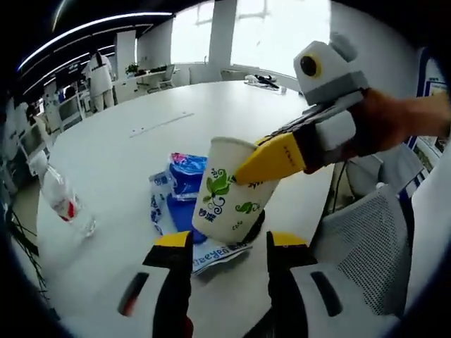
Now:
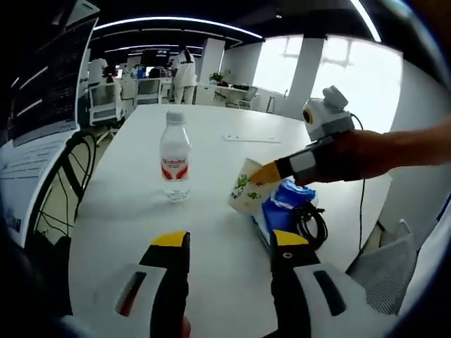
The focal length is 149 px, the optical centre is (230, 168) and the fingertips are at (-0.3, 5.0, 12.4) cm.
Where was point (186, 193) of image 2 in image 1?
[93, 222]
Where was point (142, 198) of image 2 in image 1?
[68, 243]
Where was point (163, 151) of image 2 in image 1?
[47, 198]
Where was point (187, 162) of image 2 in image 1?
[67, 198]
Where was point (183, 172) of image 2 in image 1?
[72, 208]
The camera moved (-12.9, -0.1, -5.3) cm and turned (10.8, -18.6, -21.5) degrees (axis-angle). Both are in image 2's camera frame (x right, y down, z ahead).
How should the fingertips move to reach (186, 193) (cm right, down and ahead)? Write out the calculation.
In image 1: (93, 222)
Lens distortion: too large to triangulate
Estimated depth ≈ 29.1 cm
Right of the camera ≈ -8.9 cm
Down from the camera ≈ 5.3 cm
From the fingertips = (right, down, depth) - fingertips = (-8.9, 5.3, 29.1) - (-0.3, 5.0, 12.4) = (-8.6, 0.3, 16.7) cm
Is that point where the fingertips would close? no
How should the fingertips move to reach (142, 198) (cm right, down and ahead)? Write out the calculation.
In image 1: (68, 243)
Lens distortion: too large to triangulate
Estimated depth ≈ 26.8 cm
Right of the camera ≈ -18.2 cm
Down from the camera ≈ 6.3 cm
From the fingertips = (right, down, depth) - fingertips = (-18.2, 6.3, 26.8) - (-0.3, 5.0, 12.4) = (-17.9, 1.3, 14.4) cm
Is that point where the fingertips would close? no
